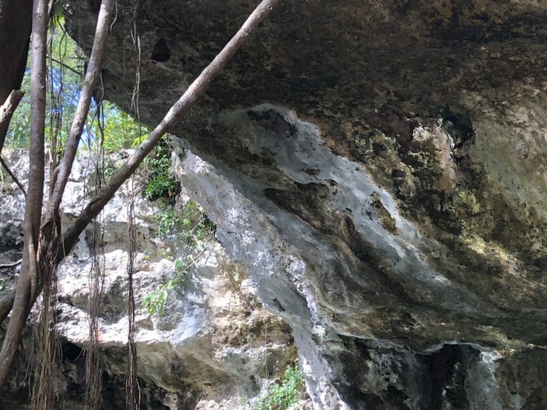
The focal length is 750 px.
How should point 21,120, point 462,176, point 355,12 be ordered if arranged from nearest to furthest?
point 355,12 → point 462,176 → point 21,120

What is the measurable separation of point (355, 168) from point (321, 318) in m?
2.19

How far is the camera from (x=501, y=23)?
3308mm

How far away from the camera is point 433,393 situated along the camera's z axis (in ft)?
23.0

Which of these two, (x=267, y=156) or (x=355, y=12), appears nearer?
(x=355, y=12)

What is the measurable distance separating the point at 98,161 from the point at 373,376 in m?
4.56

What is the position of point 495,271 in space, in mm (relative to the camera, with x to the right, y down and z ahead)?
(1326, 397, 4375)

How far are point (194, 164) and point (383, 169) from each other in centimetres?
223

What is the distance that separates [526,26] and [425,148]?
3.14 feet

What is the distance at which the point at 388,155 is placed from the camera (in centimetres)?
419

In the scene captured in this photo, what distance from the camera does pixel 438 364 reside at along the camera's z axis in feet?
22.7

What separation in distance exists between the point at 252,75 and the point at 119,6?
0.82m

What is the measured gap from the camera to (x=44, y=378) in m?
2.08

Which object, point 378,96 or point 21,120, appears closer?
point 378,96

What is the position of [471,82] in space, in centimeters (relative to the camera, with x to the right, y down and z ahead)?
(98, -61, 369)

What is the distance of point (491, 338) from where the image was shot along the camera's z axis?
5501 mm

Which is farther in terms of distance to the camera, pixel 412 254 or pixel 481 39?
pixel 412 254

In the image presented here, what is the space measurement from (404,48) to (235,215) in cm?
289

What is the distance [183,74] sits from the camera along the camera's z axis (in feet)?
12.9

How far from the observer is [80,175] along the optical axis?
390 inches

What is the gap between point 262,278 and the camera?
21.6ft

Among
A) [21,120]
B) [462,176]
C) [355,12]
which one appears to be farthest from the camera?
[21,120]

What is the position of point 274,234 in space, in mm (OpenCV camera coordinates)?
(13, 235, 5927)
